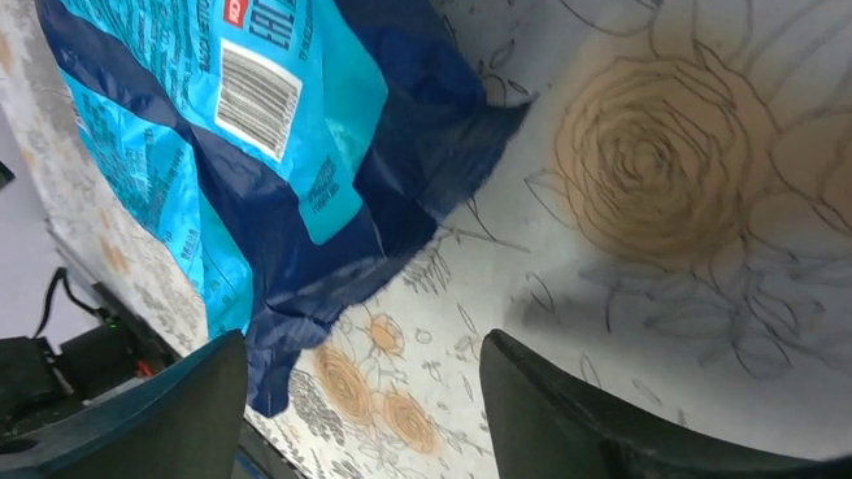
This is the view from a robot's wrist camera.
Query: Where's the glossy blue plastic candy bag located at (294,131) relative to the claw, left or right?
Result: left
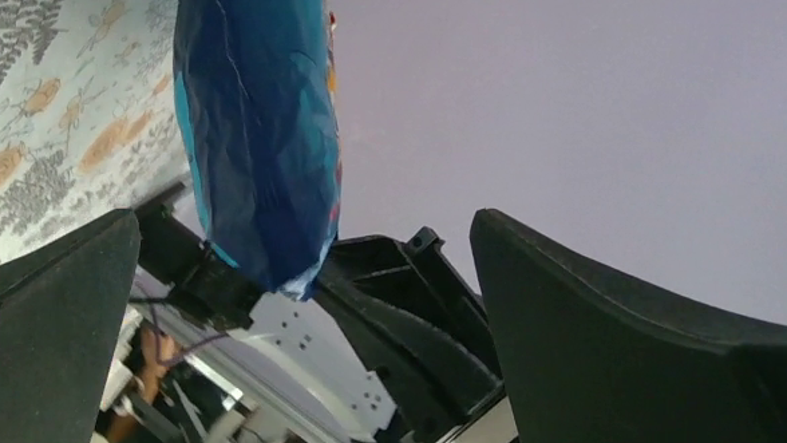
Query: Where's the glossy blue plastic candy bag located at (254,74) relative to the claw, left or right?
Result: left
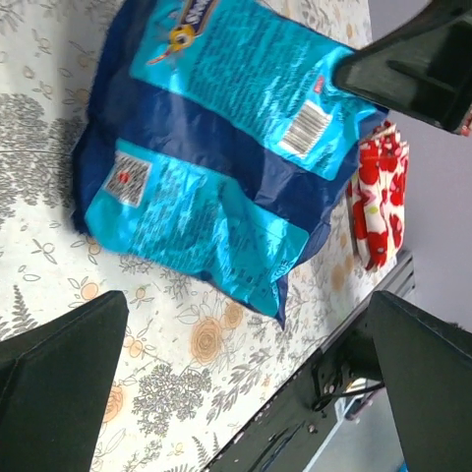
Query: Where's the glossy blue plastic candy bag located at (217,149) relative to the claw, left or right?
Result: left
